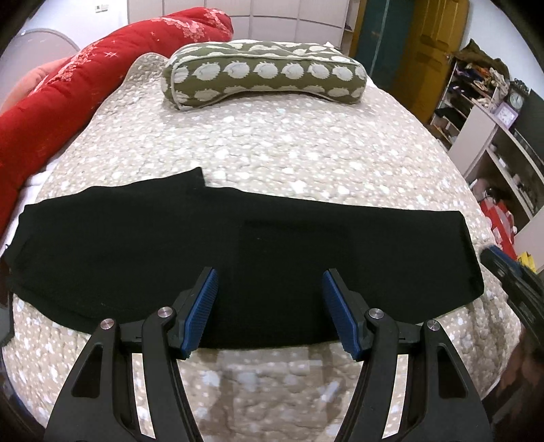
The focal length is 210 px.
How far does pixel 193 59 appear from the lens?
0.827 ft

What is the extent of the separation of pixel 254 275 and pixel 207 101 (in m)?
0.330

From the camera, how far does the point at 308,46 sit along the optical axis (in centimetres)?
36.4

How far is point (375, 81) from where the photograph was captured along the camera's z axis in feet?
7.876

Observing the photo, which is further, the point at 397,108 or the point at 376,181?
the point at 397,108

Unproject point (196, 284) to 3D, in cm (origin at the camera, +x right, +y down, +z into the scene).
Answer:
(-3.7, 3.1, 9.8)

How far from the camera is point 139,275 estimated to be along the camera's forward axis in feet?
0.430

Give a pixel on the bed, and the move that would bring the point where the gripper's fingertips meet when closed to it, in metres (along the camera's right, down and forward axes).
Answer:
(289, 143), offset (0.028, -0.141, 0.136)

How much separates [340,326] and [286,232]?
9.0 centimetres

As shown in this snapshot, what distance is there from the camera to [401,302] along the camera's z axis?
0.453ft

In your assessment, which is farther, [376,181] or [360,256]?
[376,181]

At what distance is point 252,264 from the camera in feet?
0.479

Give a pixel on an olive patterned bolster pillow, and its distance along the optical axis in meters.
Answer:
(262, 78), 0.308 meters

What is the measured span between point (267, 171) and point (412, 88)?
3.090 metres

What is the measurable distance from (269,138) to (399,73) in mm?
3419

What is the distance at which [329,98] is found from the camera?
14.72 inches

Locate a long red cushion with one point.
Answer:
(61,102)

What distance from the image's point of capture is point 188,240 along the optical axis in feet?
0.492

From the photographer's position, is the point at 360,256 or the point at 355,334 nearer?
the point at 355,334

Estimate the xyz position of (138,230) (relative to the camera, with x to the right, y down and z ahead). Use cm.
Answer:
(-10.8, 0.6, 14.9)
